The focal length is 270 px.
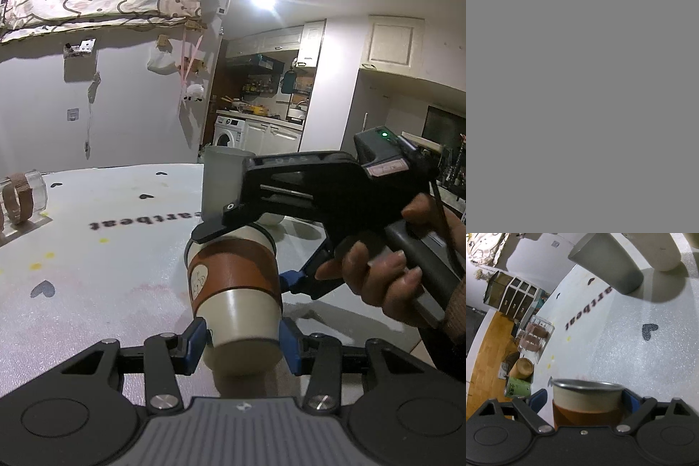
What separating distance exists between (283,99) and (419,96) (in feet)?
5.554

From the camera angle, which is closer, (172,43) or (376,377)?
(376,377)

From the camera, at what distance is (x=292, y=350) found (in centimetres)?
10.2

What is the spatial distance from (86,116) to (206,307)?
1.217 m

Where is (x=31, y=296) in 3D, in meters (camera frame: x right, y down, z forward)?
(-0.199, 0.056, 0.204)

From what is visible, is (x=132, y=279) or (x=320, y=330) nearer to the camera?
(x=320, y=330)

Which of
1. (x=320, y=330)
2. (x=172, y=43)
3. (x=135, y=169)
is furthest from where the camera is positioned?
(x=172, y=43)

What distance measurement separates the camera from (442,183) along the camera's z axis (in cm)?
126.7

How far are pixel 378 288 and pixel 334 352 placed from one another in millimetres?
86

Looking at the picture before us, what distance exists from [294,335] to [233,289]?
52 mm

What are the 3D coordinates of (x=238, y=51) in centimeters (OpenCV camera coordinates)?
(4.5, -229.3, 279.8)

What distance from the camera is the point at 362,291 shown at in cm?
15.9

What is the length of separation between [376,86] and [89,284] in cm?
225.1

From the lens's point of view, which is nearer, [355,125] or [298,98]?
[355,125]

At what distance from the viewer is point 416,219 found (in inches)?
5.92

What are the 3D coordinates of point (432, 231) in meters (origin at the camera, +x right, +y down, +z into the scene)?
(0.135, -0.005, 0.146)

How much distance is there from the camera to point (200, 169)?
0.708 metres

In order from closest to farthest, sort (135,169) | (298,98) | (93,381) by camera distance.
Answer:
(93,381) < (135,169) < (298,98)

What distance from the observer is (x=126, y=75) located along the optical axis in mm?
1001

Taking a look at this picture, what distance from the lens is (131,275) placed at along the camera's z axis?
0.867 feet

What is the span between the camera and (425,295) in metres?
0.129

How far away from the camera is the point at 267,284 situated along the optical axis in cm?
15.7
